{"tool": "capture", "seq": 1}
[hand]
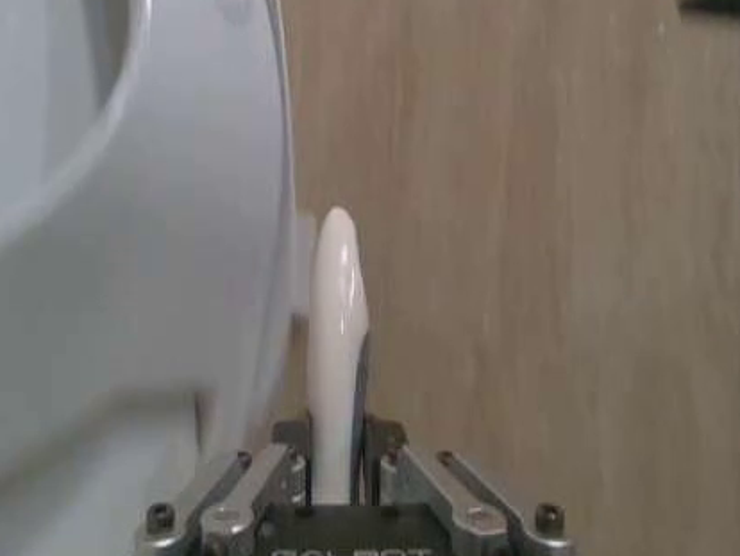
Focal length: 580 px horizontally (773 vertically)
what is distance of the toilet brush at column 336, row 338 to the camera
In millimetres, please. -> Around 199 millimetres.
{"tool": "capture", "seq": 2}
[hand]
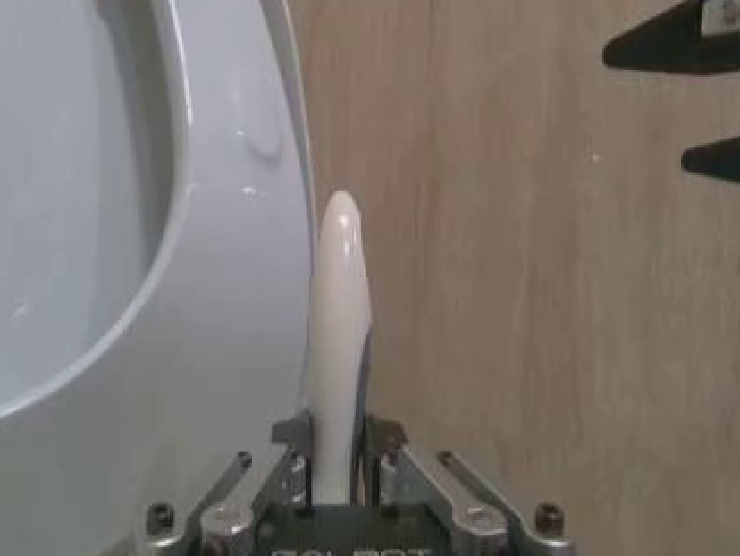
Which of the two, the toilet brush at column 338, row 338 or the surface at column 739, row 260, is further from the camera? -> The surface at column 739, row 260.
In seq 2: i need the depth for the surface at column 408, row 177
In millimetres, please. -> Around 684 millimetres.
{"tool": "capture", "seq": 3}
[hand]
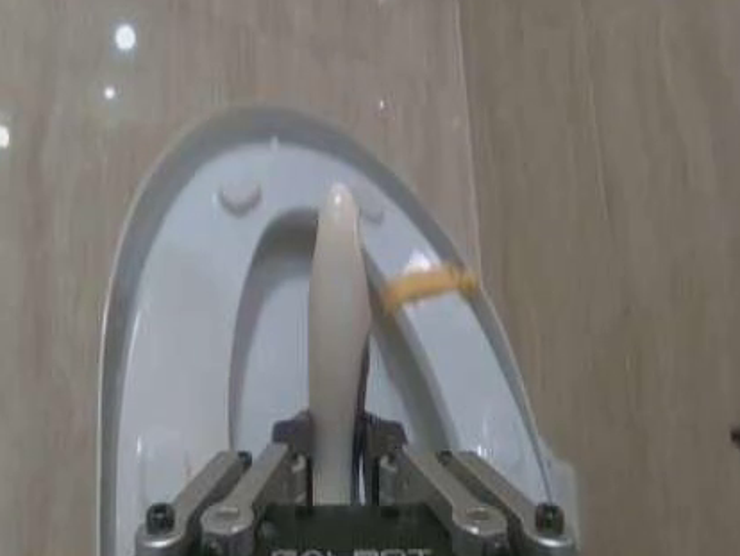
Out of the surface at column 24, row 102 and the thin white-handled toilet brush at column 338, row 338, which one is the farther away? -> The surface at column 24, row 102.
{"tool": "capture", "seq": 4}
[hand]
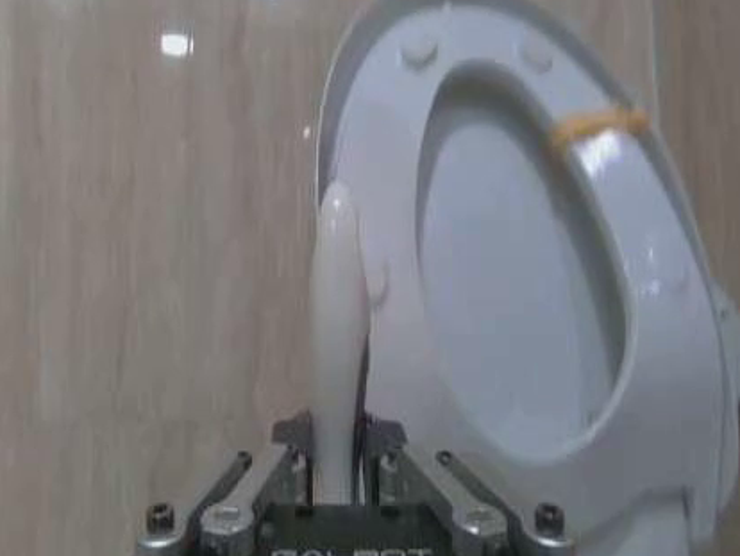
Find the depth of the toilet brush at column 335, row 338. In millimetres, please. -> Around 206 millimetres.
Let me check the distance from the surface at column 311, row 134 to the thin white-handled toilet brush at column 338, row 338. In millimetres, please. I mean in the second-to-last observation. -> Around 446 millimetres.
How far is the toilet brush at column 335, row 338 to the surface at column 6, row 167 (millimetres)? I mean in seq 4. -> Around 756 millimetres.
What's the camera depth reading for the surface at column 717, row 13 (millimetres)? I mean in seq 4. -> Around 941 millimetres.
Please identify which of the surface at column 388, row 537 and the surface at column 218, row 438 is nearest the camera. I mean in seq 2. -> The surface at column 388, row 537.
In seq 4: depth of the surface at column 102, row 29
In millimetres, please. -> Around 808 millimetres.
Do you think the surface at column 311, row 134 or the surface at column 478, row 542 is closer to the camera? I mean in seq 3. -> The surface at column 478, row 542.
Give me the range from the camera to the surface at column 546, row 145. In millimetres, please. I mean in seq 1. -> Around 545 millimetres.
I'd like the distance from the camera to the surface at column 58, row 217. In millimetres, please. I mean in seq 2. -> Around 290 millimetres.
